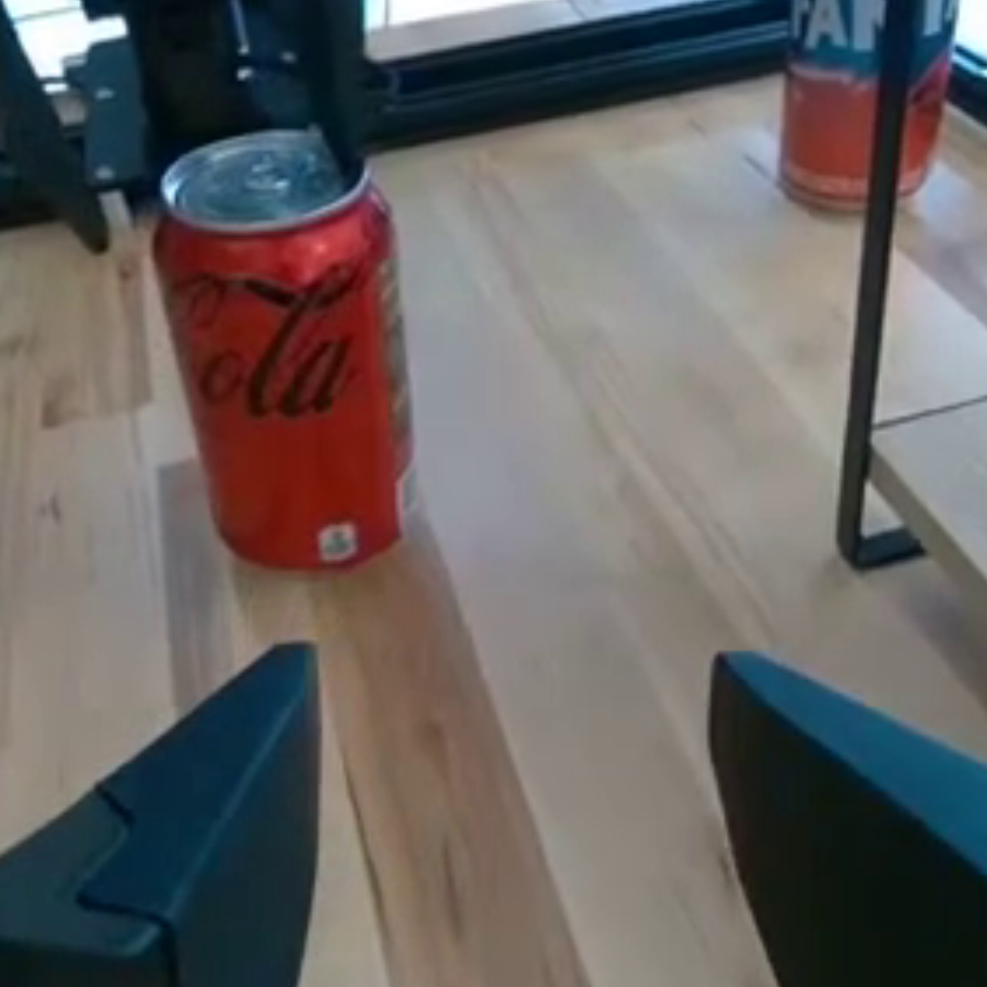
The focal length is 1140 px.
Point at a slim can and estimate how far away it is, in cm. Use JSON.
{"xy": [271, 246], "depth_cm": 28.1}
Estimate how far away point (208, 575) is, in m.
0.367
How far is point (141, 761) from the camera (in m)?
0.078
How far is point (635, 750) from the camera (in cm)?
30.1
